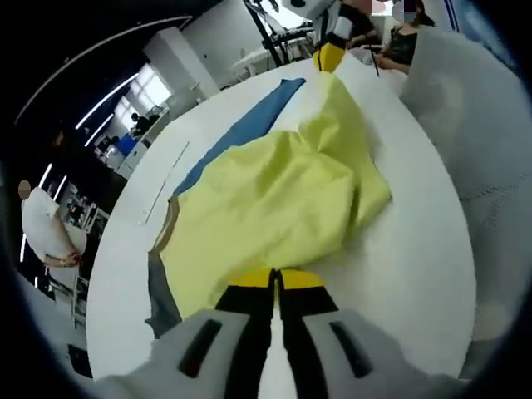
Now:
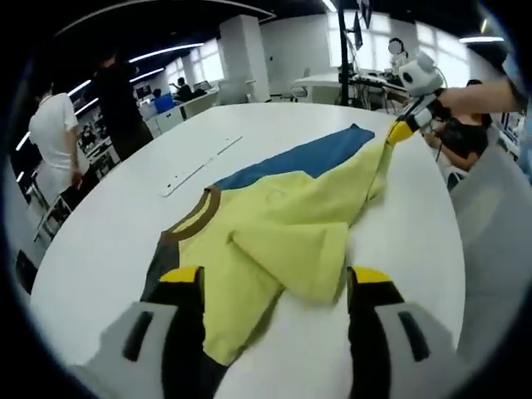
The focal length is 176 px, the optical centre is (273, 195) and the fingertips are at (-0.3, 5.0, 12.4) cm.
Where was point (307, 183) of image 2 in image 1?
[239, 154]
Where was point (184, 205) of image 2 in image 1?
[159, 223]
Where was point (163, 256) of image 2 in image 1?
[153, 270]
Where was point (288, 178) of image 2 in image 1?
[224, 158]
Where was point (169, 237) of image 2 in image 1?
[153, 253]
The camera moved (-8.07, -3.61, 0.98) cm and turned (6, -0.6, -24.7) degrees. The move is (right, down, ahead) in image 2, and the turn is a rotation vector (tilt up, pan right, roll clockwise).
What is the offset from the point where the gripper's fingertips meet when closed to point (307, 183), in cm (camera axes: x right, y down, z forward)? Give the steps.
Same point in image 1: (239, 154)
Lens distortion: small
Corrected for the turn = (239, 154) rotated by (-6, 0.6, 24.7) degrees = (257, 163)
Shift in x = 257 - 307 = -50 px
Pixels from centre = 257 - 273 = -16 px
Depth = (focal length * move right - pixels from centre * move ahead) / shift = (176 * (-8.07) - (-16) * 0.98) / (-50) = (-1420.32 - (-15.68)) / (-50) = -1404.64 / (-50) = 28.1 cm
Right of the camera = (x - centre x) * depth / focal length = (307 - 273) * 28.1 / 176 = 5.4 cm
Down from the camera = (y - centre y) * depth / focal length = (183 - 195) * 28.1 / 176 = -1.9 cm
Offset = (right, down, depth) - fingertips = (5.4, -1.9, 28.1) - (-0.3, 5.0, 12.4) = (5.7, -6.9, 15.7) cm
Between the fingers? no
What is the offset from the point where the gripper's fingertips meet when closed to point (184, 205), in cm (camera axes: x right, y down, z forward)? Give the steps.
Same point in image 1: (159, 223)
Lens distortion: too large to triangulate
Depth by eye ~ 30.1 cm
Right of the camera ~ -16.7 cm
Down from the camera ~ 2.0 cm
Offset = (right, down, depth) - fingertips = (-16.7, 2.0, 30.1) - (-0.3, 5.0, 12.4) = (-16.4, -3.0, 17.7) cm
Between the fingers? no
